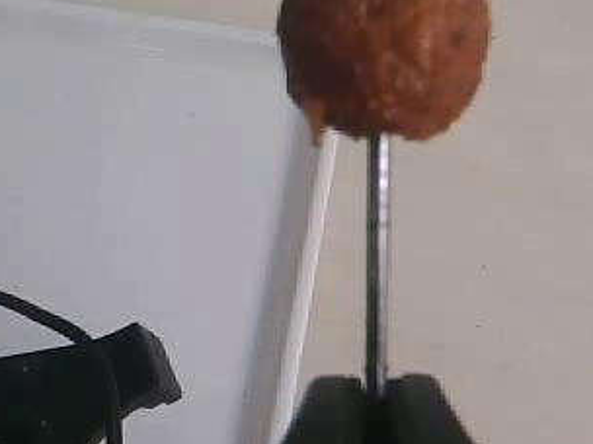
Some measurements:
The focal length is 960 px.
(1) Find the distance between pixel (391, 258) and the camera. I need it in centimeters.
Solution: 38.0
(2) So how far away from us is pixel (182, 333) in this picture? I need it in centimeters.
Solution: 37.4
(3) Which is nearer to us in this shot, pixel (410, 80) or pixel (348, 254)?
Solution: pixel (410, 80)
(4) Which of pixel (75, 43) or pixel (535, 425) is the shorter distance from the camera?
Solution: pixel (535, 425)
